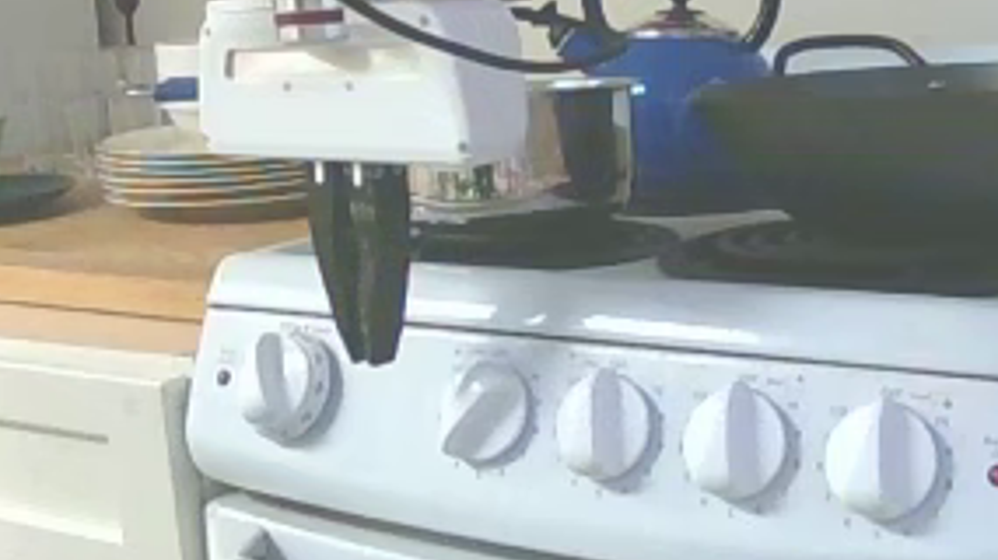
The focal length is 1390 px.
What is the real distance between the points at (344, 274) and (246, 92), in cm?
10.3
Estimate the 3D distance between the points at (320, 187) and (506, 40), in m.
0.13
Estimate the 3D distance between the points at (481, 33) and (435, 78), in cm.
2.8
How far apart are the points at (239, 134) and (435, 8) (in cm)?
16.3
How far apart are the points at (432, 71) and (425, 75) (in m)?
0.005
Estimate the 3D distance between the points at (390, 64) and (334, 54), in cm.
3.8
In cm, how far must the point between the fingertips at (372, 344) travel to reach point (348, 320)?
1.8
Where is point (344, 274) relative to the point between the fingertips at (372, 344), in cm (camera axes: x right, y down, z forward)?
-1.1, -3.5, -1.1
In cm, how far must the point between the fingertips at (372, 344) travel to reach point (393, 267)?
4.2
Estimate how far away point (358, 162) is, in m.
0.65
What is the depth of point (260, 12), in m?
0.67
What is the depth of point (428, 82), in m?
0.60
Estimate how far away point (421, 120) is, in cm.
60.5
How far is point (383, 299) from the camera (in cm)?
66.1
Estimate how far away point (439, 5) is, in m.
0.58
